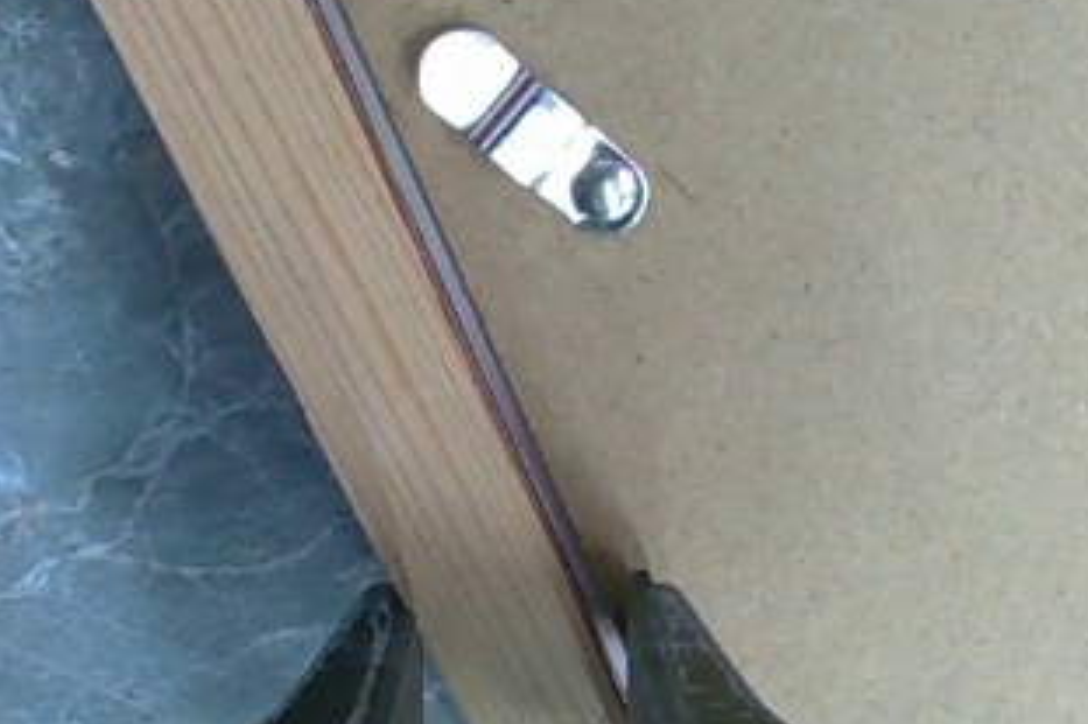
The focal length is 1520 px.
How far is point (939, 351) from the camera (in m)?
0.15
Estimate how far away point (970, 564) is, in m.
0.16
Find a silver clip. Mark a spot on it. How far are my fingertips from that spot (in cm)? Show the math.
Where the fingertips would meet: at (529, 617), depth ≈ 14.9 cm
Silver clip: at (498, 106), depth ≈ 13.5 cm
Ahead = object depth - fingertip depth = 13.5 - 14.9 = -1.4 cm
Right of the fingertips ≈ -0.3 cm
Down from the fingertips ≈ -4.7 cm
Total distance = sqrt(ahead^2 + right^2 + down^2) = sqrt((-1.4)^2 + (-0.3)^2 + (-4.7)^2) = 4.9 cm
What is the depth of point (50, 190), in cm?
13.3
